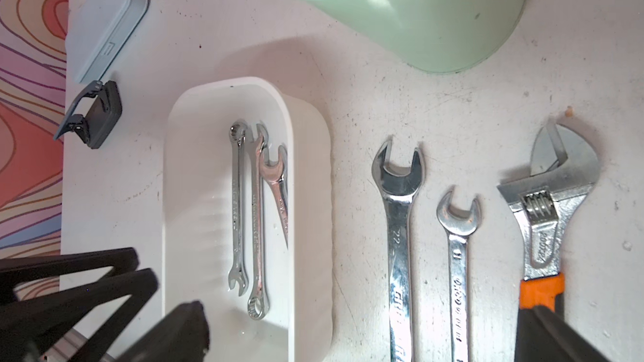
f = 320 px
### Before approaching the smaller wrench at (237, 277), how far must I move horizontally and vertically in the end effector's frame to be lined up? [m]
The sideways and vertical offset from the gripper's axis to the smaller wrench at (237, 277) is 0.141 m left and 0.186 m down.

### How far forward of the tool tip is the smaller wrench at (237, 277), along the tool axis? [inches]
7.2 in along the approach axis.

